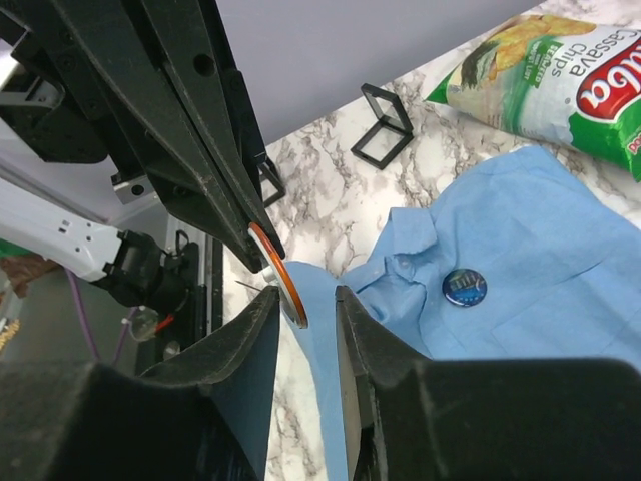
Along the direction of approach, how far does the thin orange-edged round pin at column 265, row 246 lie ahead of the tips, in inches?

0.4

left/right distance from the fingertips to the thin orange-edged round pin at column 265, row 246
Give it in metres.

left: 0.015

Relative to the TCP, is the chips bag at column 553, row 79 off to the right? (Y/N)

Y

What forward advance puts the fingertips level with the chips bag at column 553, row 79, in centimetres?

31.2

